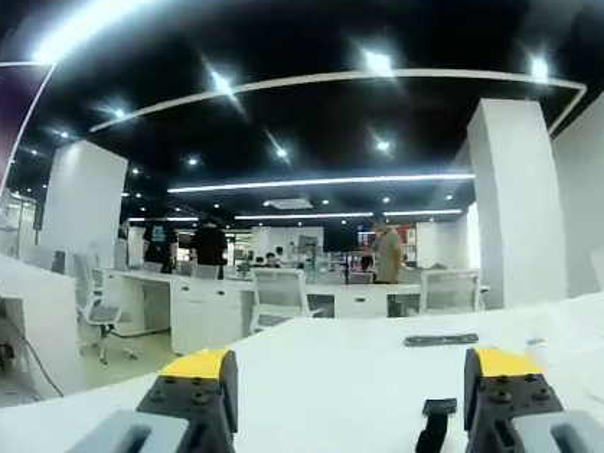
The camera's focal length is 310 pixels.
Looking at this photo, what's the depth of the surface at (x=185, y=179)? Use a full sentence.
From where the picture was taken, the surface at (x=185, y=179) is about 5.2m away.
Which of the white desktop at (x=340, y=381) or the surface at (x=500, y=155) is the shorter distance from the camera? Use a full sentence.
Of the white desktop at (x=340, y=381) and the surface at (x=500, y=155), the shallower in depth is the white desktop at (x=340, y=381).
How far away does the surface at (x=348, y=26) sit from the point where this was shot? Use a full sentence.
The range from the camera to the surface at (x=348, y=26) is 2.2m.
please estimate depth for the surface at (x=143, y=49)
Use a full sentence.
From the look of it, the surface at (x=143, y=49) is 2.4m from the camera.
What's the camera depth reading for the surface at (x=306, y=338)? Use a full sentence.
The estimated depth of the surface at (x=306, y=338) from the camera is 0.7m.
